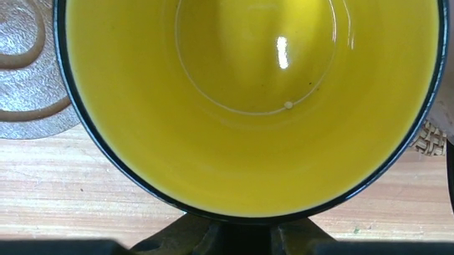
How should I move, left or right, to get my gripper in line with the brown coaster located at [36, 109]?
Left.
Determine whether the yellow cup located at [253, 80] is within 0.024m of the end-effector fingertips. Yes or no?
No.
